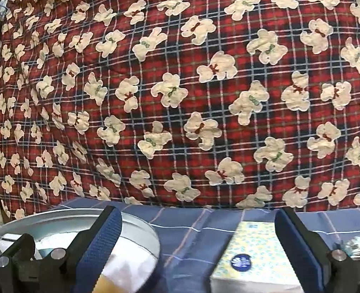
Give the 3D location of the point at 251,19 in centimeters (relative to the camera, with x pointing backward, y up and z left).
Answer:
(-36.0, 25.1, -13.5)

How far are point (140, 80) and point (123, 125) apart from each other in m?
0.107

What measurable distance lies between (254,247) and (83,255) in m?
0.203

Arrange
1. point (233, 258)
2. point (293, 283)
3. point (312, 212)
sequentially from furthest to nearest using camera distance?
point (312, 212) > point (233, 258) > point (293, 283)

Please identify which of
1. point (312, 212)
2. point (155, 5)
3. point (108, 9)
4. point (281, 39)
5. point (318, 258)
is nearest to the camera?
point (318, 258)

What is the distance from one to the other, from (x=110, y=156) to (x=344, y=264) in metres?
0.501

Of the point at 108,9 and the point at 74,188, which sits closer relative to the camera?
the point at 108,9

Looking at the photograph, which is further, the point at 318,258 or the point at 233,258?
the point at 233,258

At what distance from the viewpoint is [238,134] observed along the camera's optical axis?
1.331ft

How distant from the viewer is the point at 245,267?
18.6cm

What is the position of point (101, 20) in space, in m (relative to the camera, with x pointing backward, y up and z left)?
(-0.478, 0.328, 0.211)

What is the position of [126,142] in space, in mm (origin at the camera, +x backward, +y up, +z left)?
(-476, 9, 119)

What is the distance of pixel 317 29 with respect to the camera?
0.319 metres

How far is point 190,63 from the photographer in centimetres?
40.7

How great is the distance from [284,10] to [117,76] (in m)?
0.382

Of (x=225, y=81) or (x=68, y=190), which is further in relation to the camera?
(x=68, y=190)

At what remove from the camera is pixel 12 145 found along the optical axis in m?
0.652

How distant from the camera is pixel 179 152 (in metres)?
0.445

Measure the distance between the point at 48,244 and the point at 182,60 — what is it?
419 mm

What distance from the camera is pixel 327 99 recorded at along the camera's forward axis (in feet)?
1.134

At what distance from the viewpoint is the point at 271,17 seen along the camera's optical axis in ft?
1.135

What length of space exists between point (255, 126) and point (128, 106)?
0.267 metres

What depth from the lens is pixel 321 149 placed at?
367 millimetres
